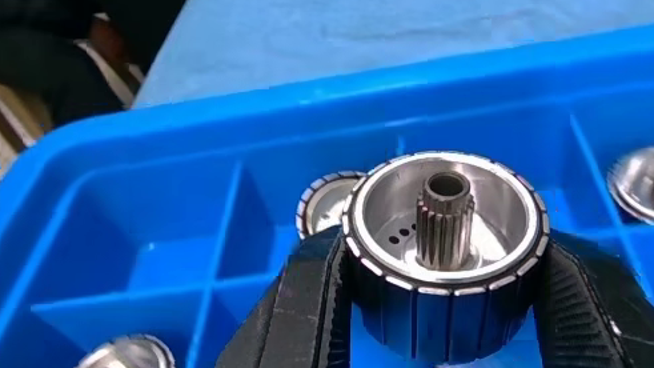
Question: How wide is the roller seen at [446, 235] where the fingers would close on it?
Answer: About 3.0 centimetres

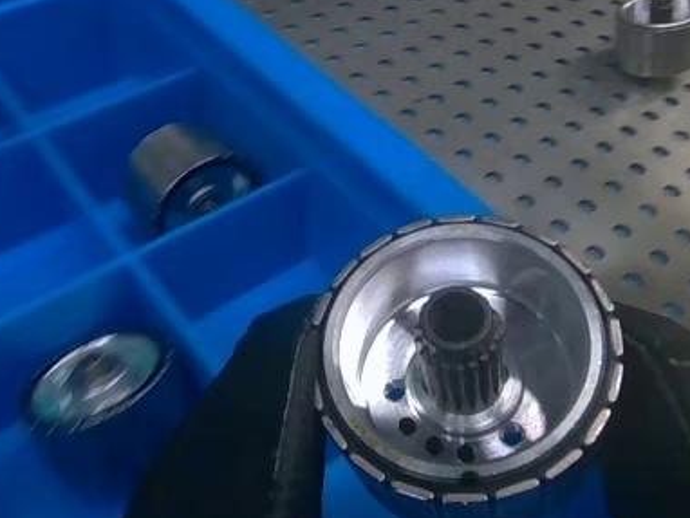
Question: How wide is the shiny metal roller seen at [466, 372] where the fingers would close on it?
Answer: About 3.7 centimetres

